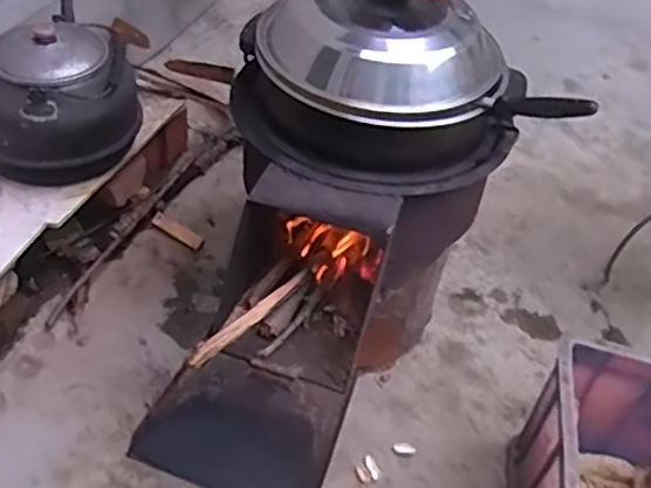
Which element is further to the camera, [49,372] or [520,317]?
[520,317]

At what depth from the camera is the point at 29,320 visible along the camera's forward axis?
3.575ft

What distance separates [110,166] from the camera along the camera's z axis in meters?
1.114

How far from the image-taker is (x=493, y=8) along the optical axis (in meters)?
2.024

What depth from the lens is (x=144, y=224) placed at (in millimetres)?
1263

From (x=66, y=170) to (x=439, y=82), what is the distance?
57.2cm

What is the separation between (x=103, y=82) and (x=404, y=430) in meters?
0.674

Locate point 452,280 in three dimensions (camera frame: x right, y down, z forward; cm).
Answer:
(21.7, 6.1, 125.3)

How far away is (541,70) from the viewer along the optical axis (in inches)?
72.25

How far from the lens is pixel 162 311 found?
3.742ft

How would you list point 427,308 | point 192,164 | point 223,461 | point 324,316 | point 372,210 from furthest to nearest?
point 192,164, point 427,308, point 324,316, point 372,210, point 223,461

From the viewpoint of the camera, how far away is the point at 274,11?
968 millimetres

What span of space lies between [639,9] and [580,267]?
4.013 feet

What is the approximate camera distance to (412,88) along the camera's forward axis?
0.894 meters

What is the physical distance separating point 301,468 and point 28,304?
0.615 metres

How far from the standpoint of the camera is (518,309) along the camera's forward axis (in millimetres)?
1217

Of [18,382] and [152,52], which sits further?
[152,52]

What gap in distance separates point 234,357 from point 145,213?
0.544m

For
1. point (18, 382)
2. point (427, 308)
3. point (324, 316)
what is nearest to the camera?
point (324, 316)

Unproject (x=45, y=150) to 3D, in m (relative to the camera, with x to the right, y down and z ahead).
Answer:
(-0.418, -0.139, 1.020)

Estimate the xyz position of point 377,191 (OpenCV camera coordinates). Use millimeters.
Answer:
(61, -63, 852)

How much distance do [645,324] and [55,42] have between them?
1054mm

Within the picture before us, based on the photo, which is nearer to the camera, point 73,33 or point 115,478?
point 115,478
